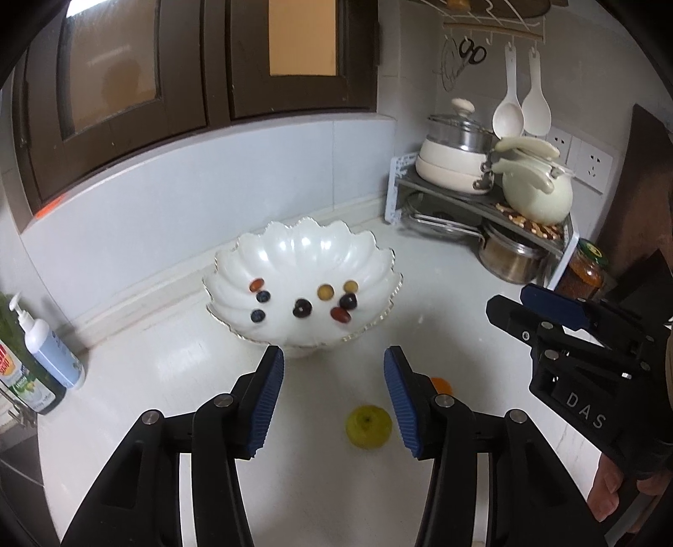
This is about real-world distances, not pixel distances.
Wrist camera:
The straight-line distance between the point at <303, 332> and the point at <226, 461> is 0.302 m.
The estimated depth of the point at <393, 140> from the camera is 0.534 m.
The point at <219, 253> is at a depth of 0.383 m.
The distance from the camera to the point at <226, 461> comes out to 0.051 m.
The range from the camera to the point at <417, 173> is 0.503 m.
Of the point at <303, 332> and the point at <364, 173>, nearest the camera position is the point at <303, 332>.
